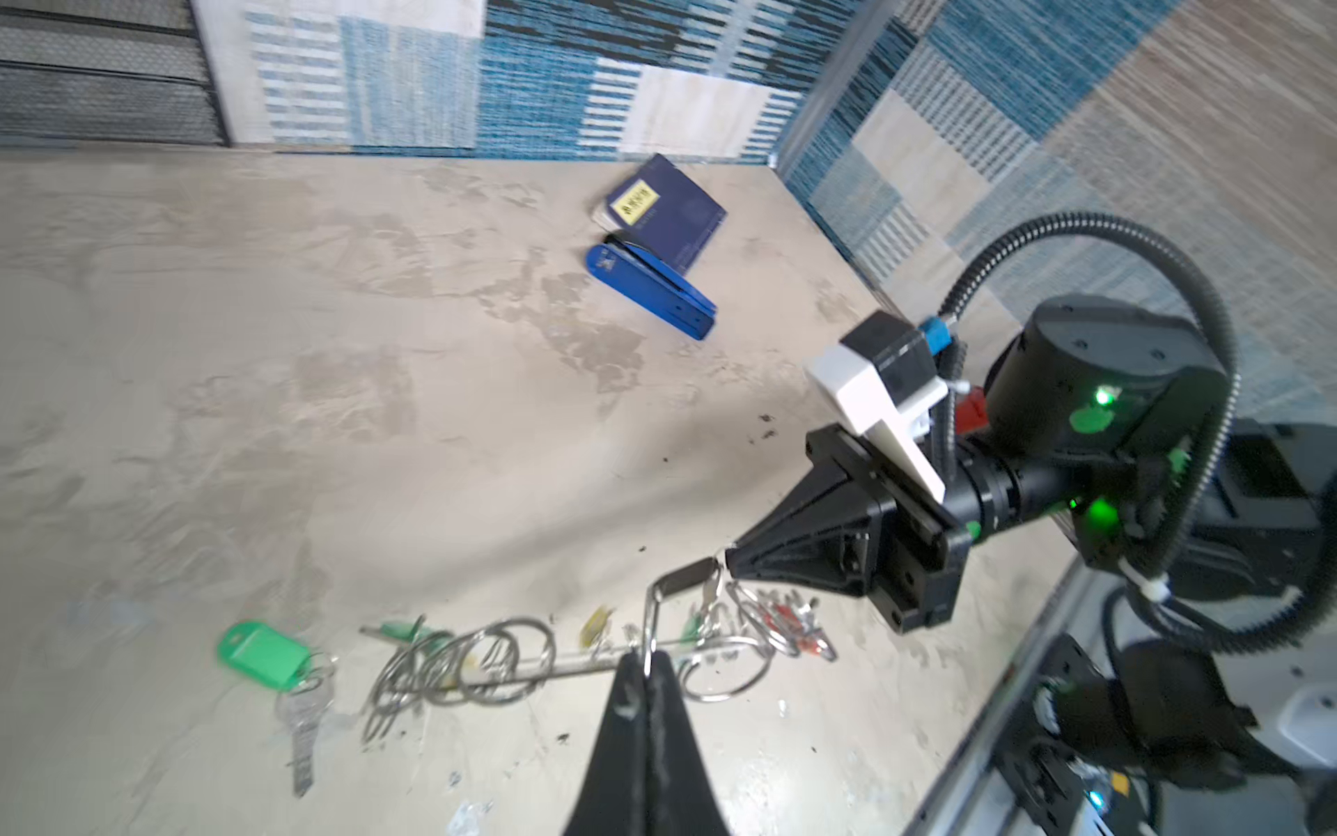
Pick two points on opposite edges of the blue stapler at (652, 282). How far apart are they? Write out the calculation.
Physical size ≈ 14.9 cm
Endpoints: (594, 246), (714, 322)
Size in the image = sqrt((714 - 594)^2 + (322 - 246)^2) = 142 px
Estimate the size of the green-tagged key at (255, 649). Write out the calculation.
Physical size ≈ 4.8 cm
Endpoints: (226, 633), (304, 676)
Size in the image = sqrt((304 - 226)^2 + (676 - 633)^2) = 89 px
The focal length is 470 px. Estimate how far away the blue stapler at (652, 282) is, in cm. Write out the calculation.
Distance = focal length * physical size / size in the image = 470 * 14.9 / 142 = 49.3 cm
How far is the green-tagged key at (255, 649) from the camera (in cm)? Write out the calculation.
Distance = focal length * physical size / size in the image = 470 * 4.8 / 89 = 25.3 cm
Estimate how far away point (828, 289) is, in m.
0.700
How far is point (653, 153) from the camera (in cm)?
72.0
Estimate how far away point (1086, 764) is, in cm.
41.0
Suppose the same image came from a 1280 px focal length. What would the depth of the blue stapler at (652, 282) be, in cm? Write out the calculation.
Distance = focal length * physical size / size in the image = 1280 * 14.9 / 142 = 134.3 cm
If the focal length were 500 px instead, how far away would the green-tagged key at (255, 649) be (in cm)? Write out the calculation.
Distance = focal length * physical size / size in the image = 500 * 4.8 / 89 = 27.0 cm
